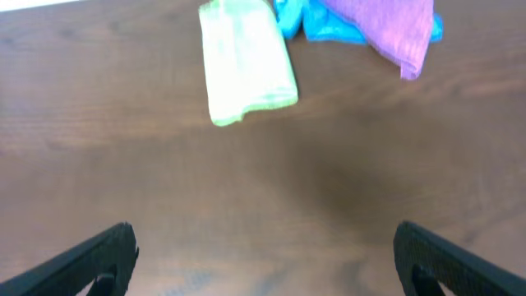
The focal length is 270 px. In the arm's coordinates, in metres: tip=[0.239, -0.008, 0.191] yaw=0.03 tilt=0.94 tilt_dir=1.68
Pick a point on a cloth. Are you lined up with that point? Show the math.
Cloth: at (251, 83)
Spot straight below the gripper: (282, 276)
Offset right in the image: about -0.033 m
Offset up in the image: about 0.231 m
Image right, in the arm's axes = (cos(yaw), sin(yaw)) = (cos(0.03), sin(0.03)) = (1.000, 0.030)
Image up, in the arm's axes = (-sin(yaw), cos(yaw)) = (-0.030, 1.000)
Move = offset right * image right + offset up * image up = -0.033 * (1.000, 0.030) + 0.231 * (-0.030, 1.000) = (-0.040, 0.230) m
Goal = tip + move = (0.239, -0.008) + (-0.040, 0.230) = (0.199, 0.222) m
Distance to move = sqrt((-0.040)^2 + 0.230^2) = 0.233 m
Lined up (within 0.02 m)? 0.233 >= 0.02, so no
